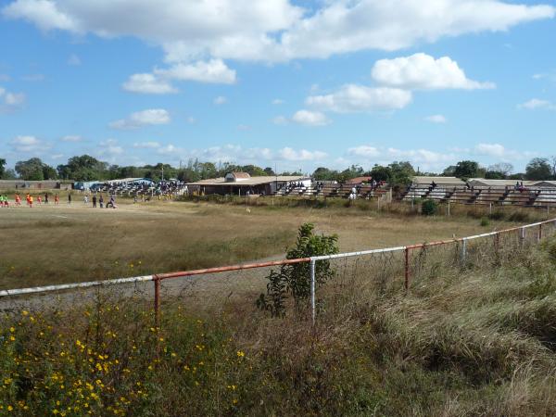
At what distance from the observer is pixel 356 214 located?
1756 inches

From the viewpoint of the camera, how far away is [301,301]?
737 centimetres

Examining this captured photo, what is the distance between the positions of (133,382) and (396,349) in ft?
10.5

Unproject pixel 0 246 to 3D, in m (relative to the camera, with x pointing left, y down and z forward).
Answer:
(10.86, 1.51, 20.84)

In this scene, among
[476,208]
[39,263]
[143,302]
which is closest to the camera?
[143,302]

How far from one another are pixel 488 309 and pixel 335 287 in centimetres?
212

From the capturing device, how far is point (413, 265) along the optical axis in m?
9.44

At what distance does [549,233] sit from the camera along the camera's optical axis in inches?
691

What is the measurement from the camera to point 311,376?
517cm

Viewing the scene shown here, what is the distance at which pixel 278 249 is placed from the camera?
70.8 feet

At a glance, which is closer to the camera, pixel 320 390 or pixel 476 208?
pixel 320 390

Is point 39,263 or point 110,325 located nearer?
point 110,325

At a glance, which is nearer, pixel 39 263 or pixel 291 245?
pixel 39 263

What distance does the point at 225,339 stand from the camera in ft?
17.9

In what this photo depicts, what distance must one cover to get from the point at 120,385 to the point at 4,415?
37.3 inches

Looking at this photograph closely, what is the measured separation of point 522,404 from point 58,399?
4006 mm

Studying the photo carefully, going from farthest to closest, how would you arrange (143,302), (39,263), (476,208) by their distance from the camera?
(476,208) → (39,263) → (143,302)

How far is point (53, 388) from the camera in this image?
13.6 ft

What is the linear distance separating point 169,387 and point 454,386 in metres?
2.96

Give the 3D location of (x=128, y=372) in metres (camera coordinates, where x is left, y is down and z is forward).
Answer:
(1.30, 1.43, 4.62)

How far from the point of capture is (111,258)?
17.8 meters

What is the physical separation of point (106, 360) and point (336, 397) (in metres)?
2.12

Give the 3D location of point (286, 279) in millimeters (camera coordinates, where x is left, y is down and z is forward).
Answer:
(-126, 1013, 7605)
